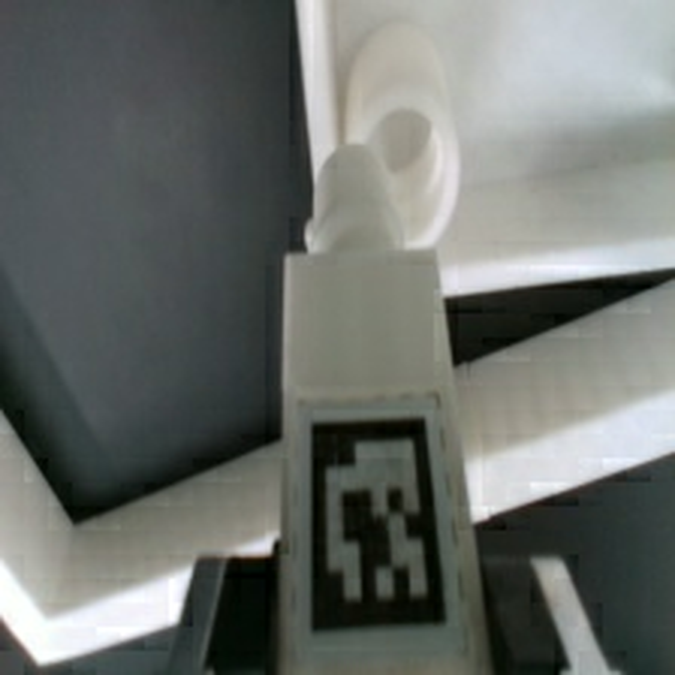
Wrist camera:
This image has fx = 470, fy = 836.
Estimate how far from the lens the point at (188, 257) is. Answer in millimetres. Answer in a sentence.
It's about 185 mm away.
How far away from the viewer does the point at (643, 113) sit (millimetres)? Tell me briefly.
Approximately 159 mm.
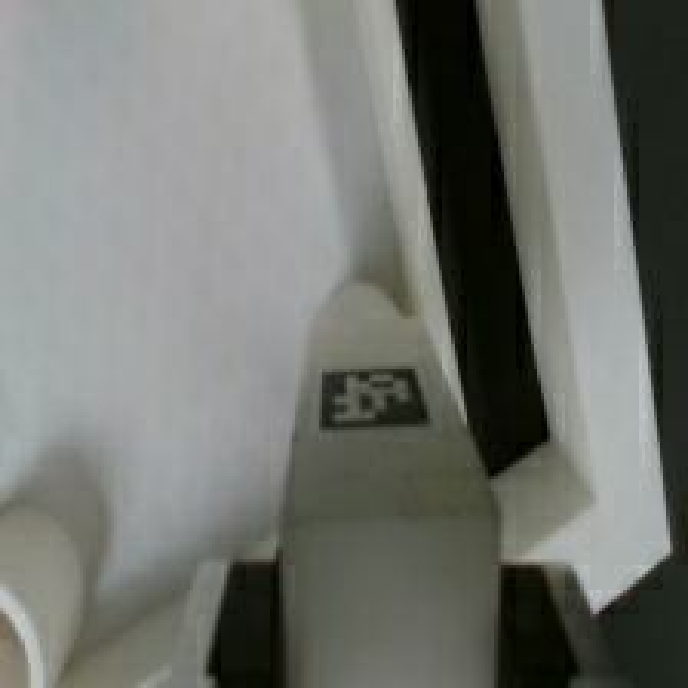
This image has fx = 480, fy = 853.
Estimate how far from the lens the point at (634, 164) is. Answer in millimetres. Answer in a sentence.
It's about 156 mm away.
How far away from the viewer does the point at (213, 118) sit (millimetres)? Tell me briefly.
Approximately 144 mm.
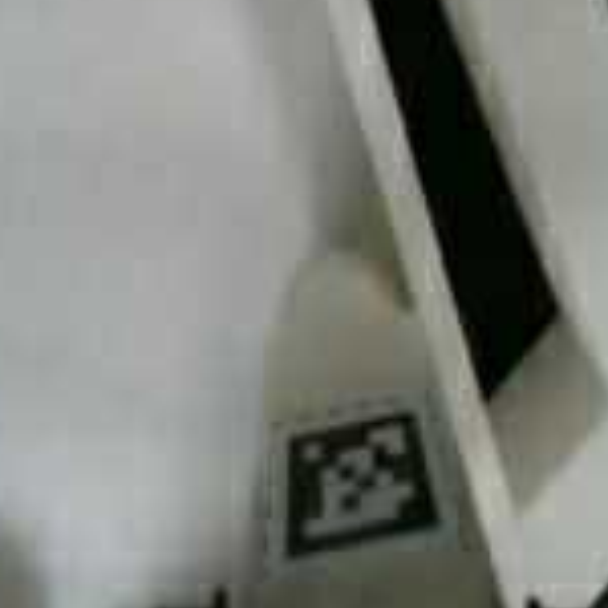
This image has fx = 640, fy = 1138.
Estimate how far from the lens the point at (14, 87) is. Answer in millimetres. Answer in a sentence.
It's about 138 mm away.
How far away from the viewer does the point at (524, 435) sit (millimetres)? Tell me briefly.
Approximately 141 mm.
